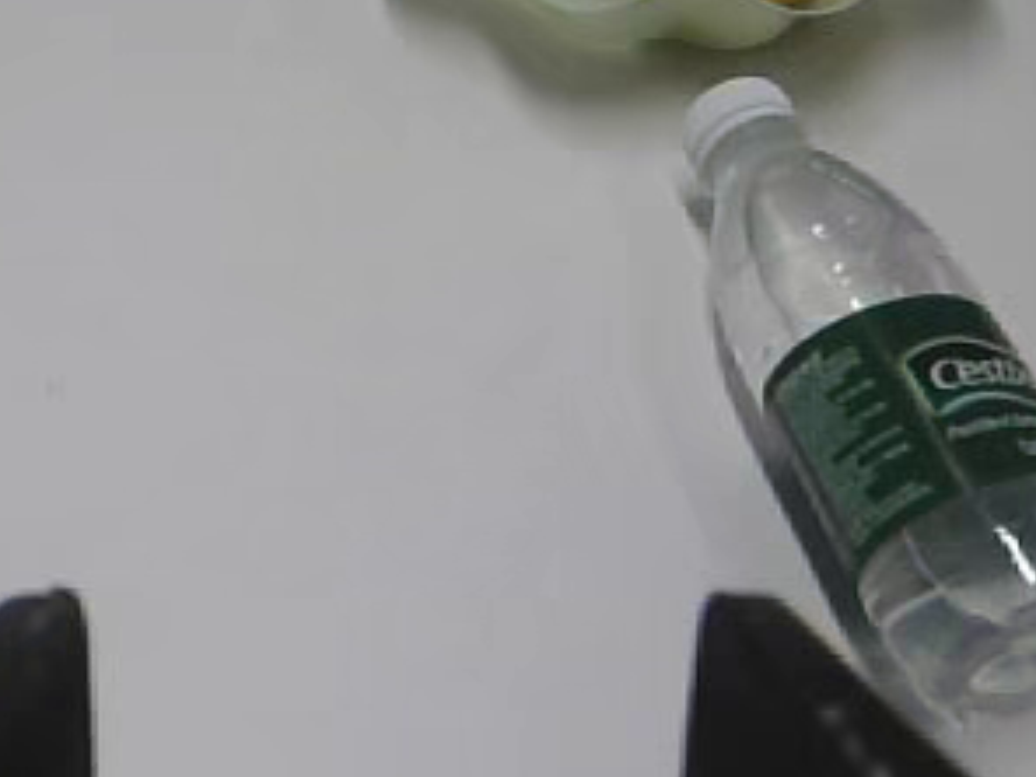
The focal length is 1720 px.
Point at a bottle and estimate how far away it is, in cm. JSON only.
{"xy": [925, 425], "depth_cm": 38.1}
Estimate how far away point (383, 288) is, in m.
0.474
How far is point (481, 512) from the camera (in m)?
0.423
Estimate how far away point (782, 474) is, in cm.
43.1
